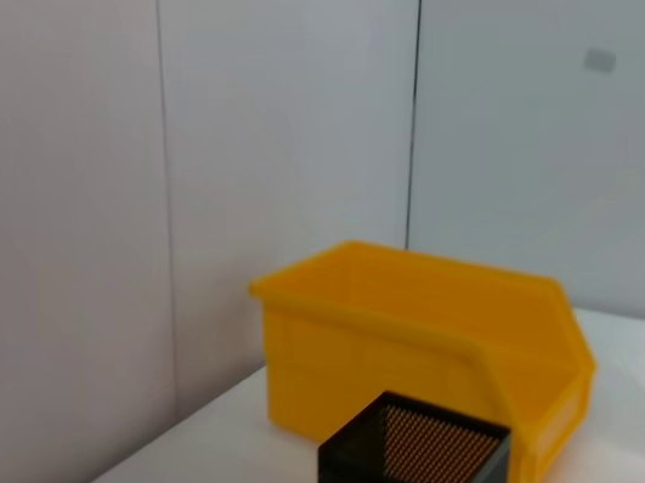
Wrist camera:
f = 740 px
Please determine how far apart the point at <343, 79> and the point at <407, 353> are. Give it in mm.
338 mm

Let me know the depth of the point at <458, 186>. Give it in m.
0.86 m

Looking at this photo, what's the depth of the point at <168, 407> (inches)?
24 in

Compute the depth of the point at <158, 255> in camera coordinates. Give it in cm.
56 cm

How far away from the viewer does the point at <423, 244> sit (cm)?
90 cm

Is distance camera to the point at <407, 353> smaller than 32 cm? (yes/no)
No

